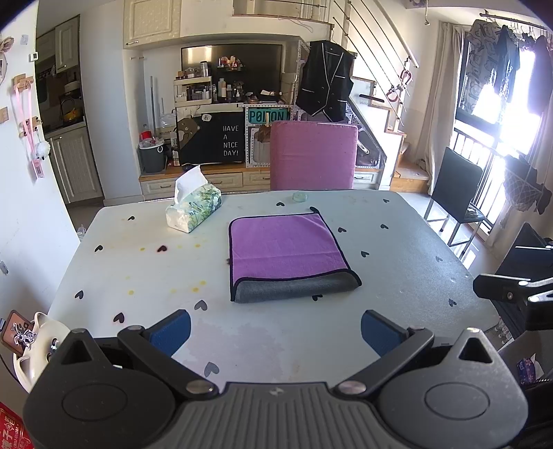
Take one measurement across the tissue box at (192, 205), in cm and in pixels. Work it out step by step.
Real span ≈ 8.9 cm
Edges: (186, 195), (202, 221)
Span in pixels = sqrt((202 - 186)^2 + (221 - 195)^2) = 31 px
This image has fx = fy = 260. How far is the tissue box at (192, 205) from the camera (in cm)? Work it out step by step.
Depth = focal length * real span / span in pixels = 260 * 8.9 / 31 = 74.6 cm
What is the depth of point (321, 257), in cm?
66.1
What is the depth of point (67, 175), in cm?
188.1
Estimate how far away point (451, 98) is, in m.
2.038
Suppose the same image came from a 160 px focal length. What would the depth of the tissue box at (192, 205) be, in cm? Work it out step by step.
Depth = focal length * real span / span in pixels = 160 * 8.9 / 31 = 45.9 cm
